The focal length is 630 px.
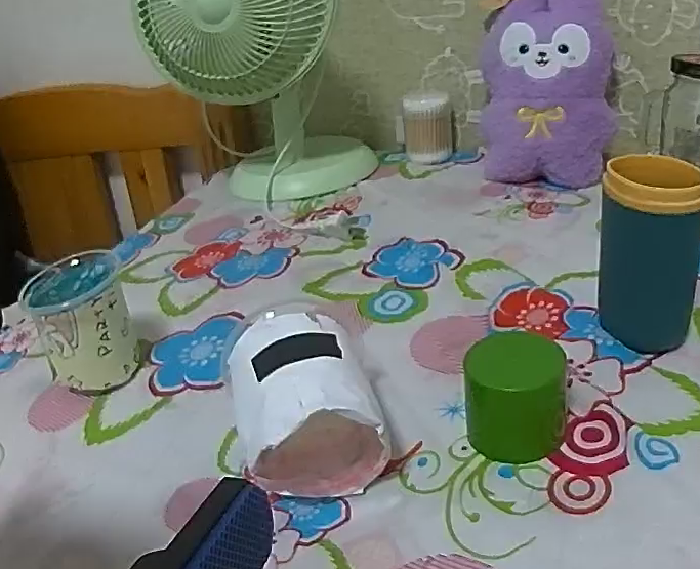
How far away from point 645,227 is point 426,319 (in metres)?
0.16

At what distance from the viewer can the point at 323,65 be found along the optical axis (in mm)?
760

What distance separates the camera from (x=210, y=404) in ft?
1.23

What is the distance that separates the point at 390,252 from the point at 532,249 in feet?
0.38

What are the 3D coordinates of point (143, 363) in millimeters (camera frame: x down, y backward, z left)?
(52, -426, 147)

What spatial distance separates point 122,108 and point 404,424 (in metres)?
0.74

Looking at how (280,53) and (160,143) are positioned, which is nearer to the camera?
(280,53)

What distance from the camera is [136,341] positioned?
42.6cm

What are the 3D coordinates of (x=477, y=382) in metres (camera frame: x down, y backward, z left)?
(0.045, -0.284, -0.058)

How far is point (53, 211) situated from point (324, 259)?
0.75 m

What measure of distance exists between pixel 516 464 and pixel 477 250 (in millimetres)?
240

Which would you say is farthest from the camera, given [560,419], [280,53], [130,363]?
[280,53]

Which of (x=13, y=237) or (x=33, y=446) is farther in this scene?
(x=13, y=237)

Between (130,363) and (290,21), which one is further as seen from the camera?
(290,21)

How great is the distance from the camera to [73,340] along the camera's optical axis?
0.38 metres

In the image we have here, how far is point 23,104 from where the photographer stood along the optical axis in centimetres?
95.8

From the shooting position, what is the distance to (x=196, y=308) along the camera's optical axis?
48.4 centimetres

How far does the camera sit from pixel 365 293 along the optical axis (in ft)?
1.51

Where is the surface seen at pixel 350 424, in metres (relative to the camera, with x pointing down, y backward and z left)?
(0.059, -0.266, 0.001)

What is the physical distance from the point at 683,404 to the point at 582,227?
0.24 m

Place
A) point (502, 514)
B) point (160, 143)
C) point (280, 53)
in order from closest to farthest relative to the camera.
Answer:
point (502, 514) < point (280, 53) < point (160, 143)

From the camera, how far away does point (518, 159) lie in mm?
604

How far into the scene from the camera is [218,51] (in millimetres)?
571
